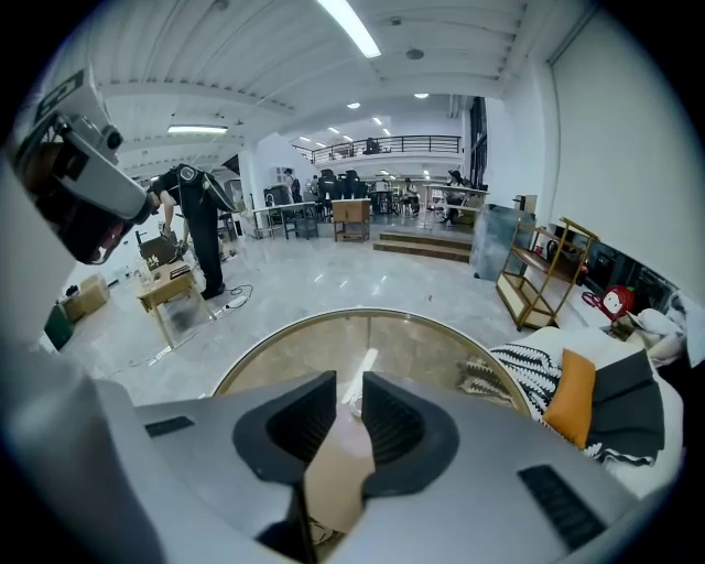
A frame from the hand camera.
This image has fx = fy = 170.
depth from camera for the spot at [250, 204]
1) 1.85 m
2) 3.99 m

2)

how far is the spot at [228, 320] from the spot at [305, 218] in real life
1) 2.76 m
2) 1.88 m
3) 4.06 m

1)

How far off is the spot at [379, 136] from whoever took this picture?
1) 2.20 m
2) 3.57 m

2)

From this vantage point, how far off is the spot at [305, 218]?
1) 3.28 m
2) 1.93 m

1)

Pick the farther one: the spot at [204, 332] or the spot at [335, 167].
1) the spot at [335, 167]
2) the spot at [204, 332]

1)

